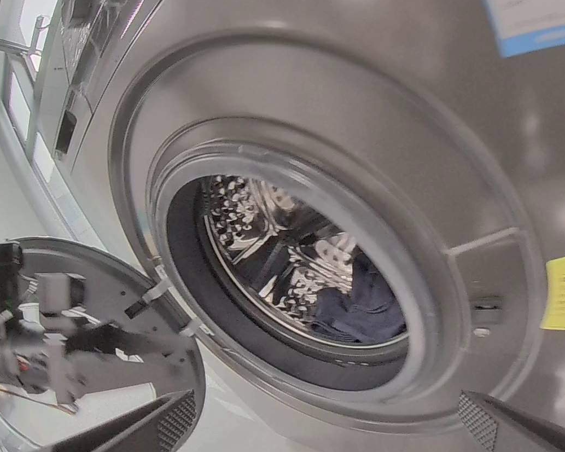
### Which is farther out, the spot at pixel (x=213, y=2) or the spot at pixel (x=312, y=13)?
The spot at pixel (x=213, y=2).

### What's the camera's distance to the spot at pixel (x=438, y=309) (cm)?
16.3 cm.

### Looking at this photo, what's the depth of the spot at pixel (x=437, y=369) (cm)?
18.9 cm.

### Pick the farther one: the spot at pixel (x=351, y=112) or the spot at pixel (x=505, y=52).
The spot at pixel (x=351, y=112).

